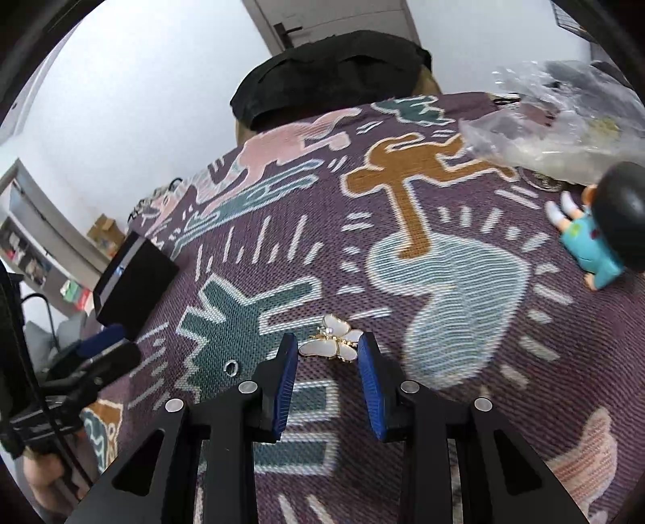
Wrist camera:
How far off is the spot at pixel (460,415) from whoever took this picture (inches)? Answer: 2.5 in
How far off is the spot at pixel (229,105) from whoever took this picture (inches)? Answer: 48.5 in
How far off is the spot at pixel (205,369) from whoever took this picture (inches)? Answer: 6.7 in
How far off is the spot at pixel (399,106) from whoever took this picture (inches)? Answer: 11.8 in
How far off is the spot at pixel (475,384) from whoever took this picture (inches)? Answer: 4.1 in
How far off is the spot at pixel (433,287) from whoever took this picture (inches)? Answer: 5.7 in
